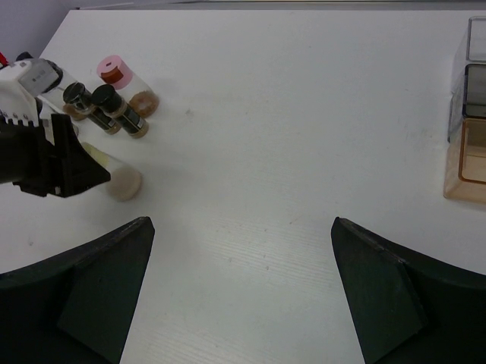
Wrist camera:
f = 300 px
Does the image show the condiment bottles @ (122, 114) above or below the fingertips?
above
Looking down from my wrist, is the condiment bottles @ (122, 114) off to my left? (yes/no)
yes
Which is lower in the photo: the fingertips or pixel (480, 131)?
the fingertips
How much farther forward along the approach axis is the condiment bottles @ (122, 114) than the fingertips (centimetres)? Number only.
31.6
